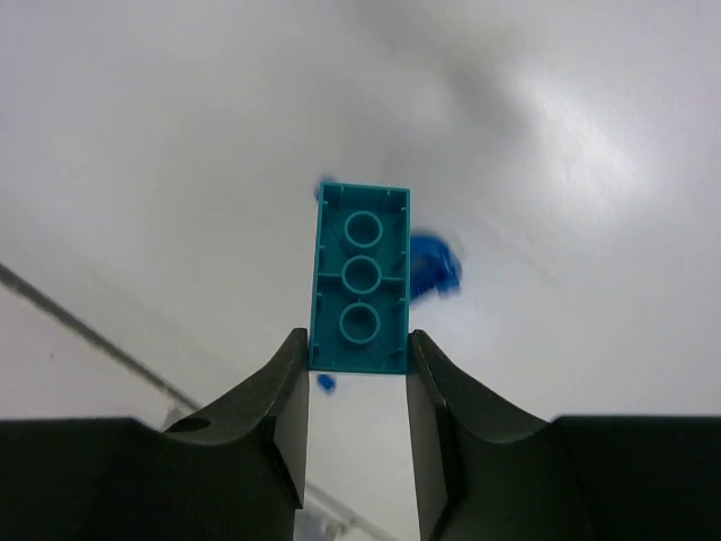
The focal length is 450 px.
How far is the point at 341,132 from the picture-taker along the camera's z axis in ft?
0.93

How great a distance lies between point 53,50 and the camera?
0.30 m

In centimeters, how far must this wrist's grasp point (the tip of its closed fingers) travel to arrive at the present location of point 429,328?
18.5

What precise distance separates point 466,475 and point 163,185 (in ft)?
1.06

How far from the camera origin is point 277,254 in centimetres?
32.9

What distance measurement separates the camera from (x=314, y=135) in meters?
0.29

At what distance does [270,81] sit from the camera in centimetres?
28.1

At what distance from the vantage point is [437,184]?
11.22 inches

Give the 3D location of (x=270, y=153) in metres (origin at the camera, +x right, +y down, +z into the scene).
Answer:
(-0.066, -0.083, 0.300)

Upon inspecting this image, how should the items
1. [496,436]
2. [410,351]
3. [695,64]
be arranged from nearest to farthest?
1. [496,436]
2. [410,351]
3. [695,64]

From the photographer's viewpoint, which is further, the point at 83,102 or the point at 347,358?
the point at 83,102

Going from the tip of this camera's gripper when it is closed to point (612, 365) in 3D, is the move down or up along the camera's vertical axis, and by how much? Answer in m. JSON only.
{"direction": "down", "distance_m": 0.041}

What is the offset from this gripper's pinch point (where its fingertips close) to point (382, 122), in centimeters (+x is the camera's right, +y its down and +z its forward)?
(1.1, -11.8, 12.8)

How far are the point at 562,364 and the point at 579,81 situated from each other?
0.615 ft

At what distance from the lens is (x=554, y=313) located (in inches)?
11.92

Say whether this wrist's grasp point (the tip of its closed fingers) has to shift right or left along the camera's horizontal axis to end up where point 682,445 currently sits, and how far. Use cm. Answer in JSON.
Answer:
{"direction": "right", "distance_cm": 2.6}

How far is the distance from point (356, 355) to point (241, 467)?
0.268 ft

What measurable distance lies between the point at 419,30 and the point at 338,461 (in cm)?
34.7

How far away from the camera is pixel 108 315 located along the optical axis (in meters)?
0.39

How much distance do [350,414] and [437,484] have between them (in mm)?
297

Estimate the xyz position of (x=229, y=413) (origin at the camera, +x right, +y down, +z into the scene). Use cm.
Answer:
(-2.5, 2.5, 8.0)

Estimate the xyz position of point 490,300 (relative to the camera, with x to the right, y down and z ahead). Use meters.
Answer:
(0.085, 0.017, 0.309)

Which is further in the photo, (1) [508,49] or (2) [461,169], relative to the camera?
(2) [461,169]

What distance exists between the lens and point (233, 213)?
324mm

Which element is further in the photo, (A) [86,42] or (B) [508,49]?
(A) [86,42]

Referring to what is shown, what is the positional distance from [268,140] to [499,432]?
0.27 m

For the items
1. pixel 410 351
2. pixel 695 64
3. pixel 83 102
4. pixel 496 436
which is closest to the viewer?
pixel 496 436
